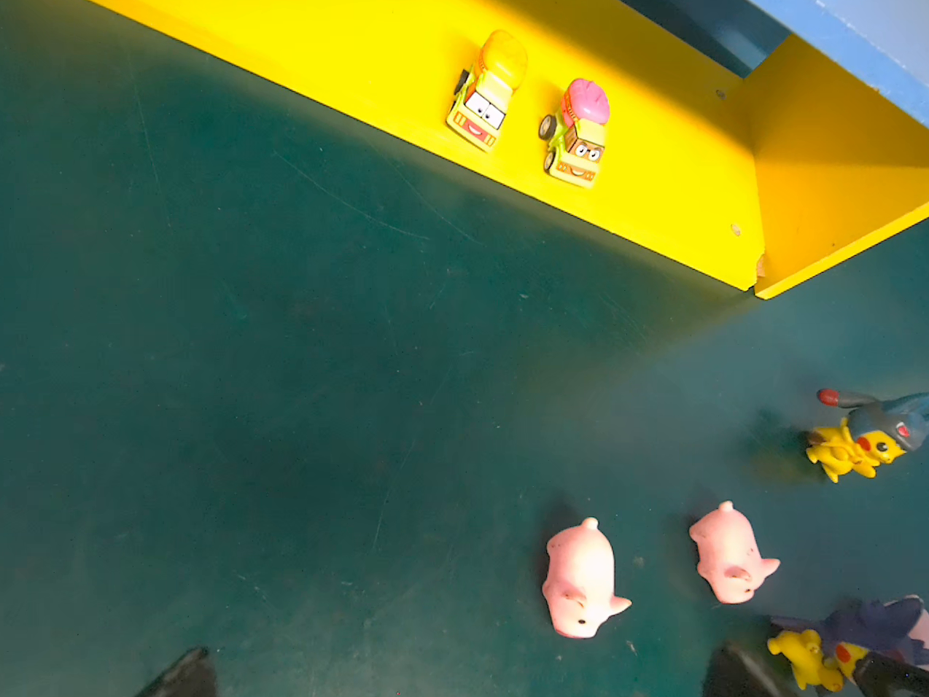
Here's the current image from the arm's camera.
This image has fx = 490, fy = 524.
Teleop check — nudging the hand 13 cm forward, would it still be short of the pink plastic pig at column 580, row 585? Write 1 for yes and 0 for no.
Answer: 0
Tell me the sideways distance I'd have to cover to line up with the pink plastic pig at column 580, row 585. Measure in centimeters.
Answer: For the pink plastic pig at column 580, row 585: 5.2 cm right.
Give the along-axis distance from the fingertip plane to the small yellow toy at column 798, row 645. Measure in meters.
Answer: That'd be 0.111 m.
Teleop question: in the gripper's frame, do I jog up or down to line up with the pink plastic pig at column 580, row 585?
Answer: In the end effector's frame, pointing straight at the pink plastic pig at column 580, row 585 requires the gripper to move down.
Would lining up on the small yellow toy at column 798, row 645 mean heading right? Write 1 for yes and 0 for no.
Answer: 1
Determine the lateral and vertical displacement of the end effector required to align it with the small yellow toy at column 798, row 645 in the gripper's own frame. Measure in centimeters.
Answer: The sideways and vertical offset from the gripper's axis to the small yellow toy at column 798, row 645 is 18.0 cm right and 14.8 cm down.
